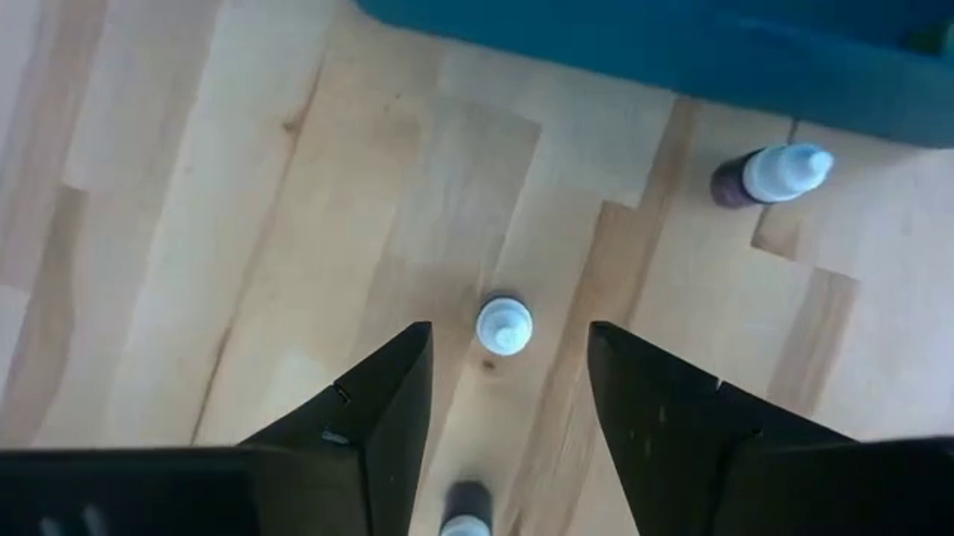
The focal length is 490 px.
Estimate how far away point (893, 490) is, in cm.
4.0
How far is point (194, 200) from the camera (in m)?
0.19
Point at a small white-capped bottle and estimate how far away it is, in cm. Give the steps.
Position in the image: (504, 323)
Opposite edges: (476, 326), (532, 326)
Size in the image = 532 - 476 = 56 px
Physical size ≈ 1.7 cm
Distance from the camera = focal length * physical size / size in the image = 490 * 1.7 / 56 = 14.9 cm
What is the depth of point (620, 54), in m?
0.15
